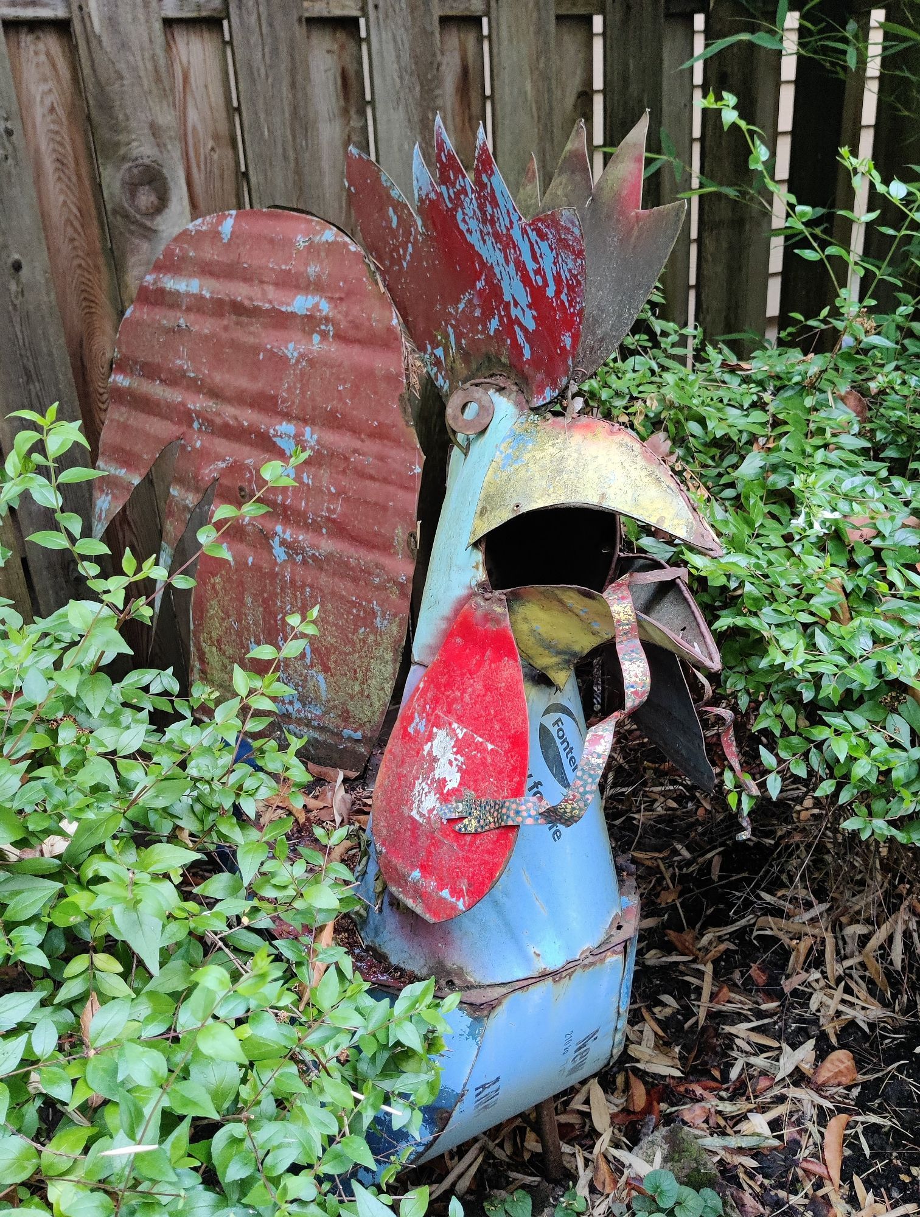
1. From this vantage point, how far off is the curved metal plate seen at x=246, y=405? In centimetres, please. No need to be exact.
approx. 141 centimetres
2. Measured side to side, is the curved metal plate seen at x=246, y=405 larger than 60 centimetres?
no
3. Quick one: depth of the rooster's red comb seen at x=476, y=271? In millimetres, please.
approx. 1211 millimetres
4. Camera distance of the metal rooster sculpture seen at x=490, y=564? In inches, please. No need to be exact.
approx. 53 inches
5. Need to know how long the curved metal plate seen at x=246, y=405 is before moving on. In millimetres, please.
approx. 549 millimetres
